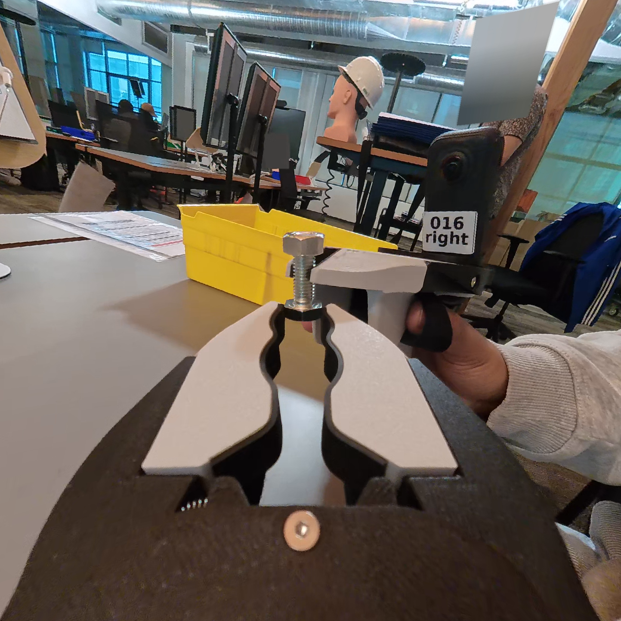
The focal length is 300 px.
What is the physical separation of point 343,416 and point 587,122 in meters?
7.104

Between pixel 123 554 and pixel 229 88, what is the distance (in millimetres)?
1324

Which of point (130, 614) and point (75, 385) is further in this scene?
point (75, 385)

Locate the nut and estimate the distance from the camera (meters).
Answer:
(302, 305), 0.129 meters

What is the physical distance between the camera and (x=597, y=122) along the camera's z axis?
16.022 ft

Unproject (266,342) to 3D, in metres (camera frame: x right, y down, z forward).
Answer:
(-0.015, 0.011, 0.100)

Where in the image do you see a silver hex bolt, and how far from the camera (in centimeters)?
[302,269], 12.5 centimeters

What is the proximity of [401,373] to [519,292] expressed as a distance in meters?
2.226

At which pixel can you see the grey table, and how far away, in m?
(65, 336), 0.274 m

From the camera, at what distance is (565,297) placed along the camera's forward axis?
193.6 cm

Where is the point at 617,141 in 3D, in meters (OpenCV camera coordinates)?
(4.706, -2.557, 4.854)

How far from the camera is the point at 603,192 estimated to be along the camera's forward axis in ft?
16.488

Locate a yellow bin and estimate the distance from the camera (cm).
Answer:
(235,262), 40.6 cm

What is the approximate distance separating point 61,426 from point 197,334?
0.149 m

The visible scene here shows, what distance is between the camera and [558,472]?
126.4cm

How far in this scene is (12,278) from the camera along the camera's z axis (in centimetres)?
34.6

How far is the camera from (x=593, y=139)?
16.246 ft

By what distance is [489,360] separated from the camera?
21.6 centimetres

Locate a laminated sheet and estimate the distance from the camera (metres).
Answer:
(115, 227), 0.611 metres

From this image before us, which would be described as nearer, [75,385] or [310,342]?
[75,385]

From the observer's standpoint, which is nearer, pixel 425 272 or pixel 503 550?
pixel 503 550

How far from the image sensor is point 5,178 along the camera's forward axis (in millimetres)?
3968
